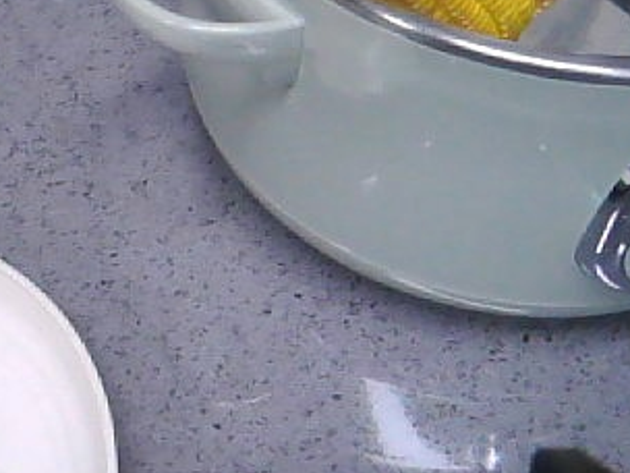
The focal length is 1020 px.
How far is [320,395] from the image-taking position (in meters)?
0.345

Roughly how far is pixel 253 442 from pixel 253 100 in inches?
4.36

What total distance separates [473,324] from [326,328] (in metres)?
0.051

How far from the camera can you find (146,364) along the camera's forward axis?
347 mm

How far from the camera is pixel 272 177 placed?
334 mm

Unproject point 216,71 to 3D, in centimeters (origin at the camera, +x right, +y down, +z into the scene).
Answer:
(-3.1, -5.2, 32.4)

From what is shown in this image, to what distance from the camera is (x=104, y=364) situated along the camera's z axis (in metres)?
0.346

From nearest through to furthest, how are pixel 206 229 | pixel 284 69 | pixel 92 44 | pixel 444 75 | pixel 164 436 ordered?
1. pixel 444 75
2. pixel 284 69
3. pixel 164 436
4. pixel 206 229
5. pixel 92 44

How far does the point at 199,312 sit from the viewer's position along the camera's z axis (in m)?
0.360

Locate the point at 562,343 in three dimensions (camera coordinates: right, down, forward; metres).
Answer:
(0.085, 0.037, 0.362)

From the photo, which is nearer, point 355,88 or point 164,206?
point 355,88

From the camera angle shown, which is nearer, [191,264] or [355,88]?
[355,88]

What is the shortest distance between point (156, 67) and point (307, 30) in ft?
0.526

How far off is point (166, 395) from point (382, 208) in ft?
0.324

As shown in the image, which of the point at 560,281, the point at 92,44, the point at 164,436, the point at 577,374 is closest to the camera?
the point at 560,281

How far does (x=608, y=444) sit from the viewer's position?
13.49 inches

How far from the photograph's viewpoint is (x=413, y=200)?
29.9 cm

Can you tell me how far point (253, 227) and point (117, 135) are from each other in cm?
6.9

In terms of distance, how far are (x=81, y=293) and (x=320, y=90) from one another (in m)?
0.127

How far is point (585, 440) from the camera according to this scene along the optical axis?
34.3 centimetres

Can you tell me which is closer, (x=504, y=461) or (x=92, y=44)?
(x=504, y=461)

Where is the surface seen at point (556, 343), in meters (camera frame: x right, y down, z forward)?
(0.083, 0.037, 0.361)

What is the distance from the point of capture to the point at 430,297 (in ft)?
1.105
